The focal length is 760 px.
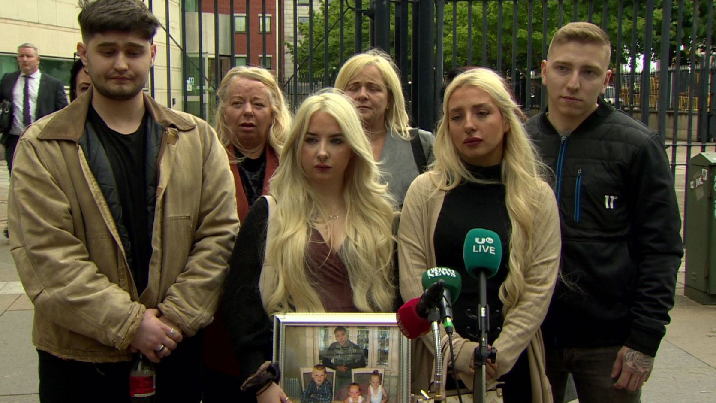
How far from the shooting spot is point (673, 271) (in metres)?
2.78

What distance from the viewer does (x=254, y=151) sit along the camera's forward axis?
3.61 meters

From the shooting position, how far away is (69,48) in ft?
60.2

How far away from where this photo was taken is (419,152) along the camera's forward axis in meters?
3.86

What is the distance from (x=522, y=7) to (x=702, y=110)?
14.1 metres

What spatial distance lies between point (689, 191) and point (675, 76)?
1.37 meters

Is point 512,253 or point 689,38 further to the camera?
point 689,38

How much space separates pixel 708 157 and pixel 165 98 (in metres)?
18.4

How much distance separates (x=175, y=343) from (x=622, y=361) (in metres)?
1.61

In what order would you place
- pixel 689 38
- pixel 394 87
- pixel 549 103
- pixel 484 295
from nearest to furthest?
pixel 484 295 < pixel 549 103 < pixel 394 87 < pixel 689 38

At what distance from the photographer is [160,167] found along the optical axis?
8.95ft

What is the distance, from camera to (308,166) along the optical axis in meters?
2.78

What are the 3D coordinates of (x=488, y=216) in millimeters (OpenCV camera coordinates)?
(469, 54, 2720)

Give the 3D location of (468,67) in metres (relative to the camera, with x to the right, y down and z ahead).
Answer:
(0.67, -0.81, 4.56)

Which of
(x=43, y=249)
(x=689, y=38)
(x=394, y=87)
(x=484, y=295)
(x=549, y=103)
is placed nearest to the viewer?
(x=484, y=295)

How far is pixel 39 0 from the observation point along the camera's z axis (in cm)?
1722

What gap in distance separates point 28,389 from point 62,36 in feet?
50.1

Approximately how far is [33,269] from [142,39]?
2.90ft

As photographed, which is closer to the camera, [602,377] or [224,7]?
[602,377]

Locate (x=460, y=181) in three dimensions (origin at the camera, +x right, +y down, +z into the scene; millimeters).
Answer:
(382, -73, 2812)

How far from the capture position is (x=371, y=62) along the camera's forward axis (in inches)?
153

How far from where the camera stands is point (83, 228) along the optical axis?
2.61 m

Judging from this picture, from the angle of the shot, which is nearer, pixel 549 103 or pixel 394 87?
pixel 549 103
